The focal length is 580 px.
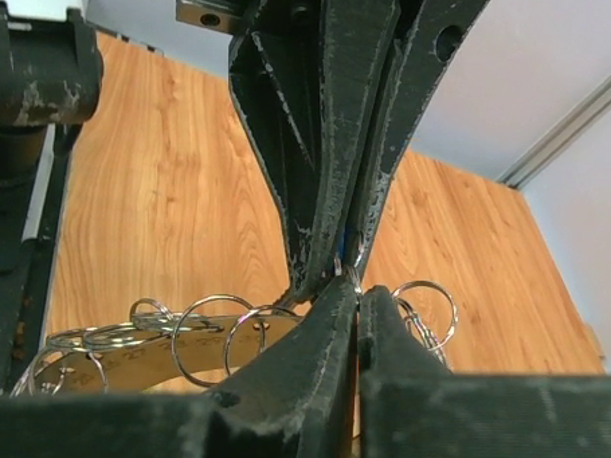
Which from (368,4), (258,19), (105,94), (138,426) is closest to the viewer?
(138,426)

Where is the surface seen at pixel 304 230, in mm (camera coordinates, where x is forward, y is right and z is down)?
(167, 0, 0)

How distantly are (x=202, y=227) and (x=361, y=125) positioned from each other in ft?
1.393

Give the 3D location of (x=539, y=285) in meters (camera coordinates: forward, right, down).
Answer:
(0.813, 0.345, 0.083)

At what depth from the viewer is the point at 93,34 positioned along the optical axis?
410 mm

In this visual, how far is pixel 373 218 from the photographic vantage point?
15.7 centimetres

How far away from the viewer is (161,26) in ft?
2.412

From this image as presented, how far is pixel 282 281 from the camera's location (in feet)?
1.854

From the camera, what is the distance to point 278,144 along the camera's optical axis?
7.22 inches

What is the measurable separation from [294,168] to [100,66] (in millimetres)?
296

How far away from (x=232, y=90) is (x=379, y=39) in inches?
2.44

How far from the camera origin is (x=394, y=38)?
143 mm

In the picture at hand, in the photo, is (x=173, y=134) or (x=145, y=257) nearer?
(x=145, y=257)

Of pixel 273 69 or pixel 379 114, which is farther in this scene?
pixel 273 69

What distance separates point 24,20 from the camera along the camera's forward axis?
38.0cm

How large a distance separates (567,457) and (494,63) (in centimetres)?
86.6

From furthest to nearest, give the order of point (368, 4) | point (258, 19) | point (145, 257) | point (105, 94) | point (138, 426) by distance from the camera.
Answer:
point (105, 94)
point (145, 257)
point (258, 19)
point (368, 4)
point (138, 426)

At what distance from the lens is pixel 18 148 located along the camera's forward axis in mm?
445

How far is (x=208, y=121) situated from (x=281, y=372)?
592 mm

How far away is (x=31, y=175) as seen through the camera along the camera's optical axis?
19.03 inches

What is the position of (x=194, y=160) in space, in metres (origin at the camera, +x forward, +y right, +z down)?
(0.605, -0.110, -0.070)

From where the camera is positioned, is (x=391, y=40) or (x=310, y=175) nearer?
(x=391, y=40)

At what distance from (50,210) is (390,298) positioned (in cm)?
42.4
